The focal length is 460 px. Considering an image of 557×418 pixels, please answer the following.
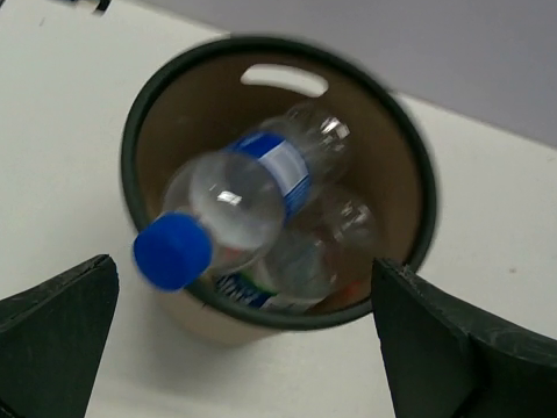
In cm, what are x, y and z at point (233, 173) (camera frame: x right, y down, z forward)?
(-2.4, -1.8, 23.7)

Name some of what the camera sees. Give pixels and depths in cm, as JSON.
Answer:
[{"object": "bin", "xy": [408, 182], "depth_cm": 31.0}]

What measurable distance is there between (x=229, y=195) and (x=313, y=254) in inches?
3.69

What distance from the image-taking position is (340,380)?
1.560ft

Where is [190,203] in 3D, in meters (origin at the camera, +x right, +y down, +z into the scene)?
(-0.043, -0.003, 0.222)

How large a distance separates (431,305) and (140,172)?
0.633ft

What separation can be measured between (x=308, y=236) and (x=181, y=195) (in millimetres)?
111

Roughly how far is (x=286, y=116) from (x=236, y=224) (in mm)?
118

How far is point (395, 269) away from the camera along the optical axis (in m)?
0.129

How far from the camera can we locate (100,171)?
0.495m

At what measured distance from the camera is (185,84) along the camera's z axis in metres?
0.288

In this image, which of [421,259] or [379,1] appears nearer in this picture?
[421,259]

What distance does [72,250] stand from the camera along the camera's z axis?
45.5cm

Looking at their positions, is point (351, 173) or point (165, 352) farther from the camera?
point (165, 352)

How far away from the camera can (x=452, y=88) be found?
62.6cm

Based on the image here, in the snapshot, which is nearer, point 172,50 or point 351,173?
point 351,173

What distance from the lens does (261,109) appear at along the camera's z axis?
35.5cm

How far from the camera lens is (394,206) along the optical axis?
314 millimetres
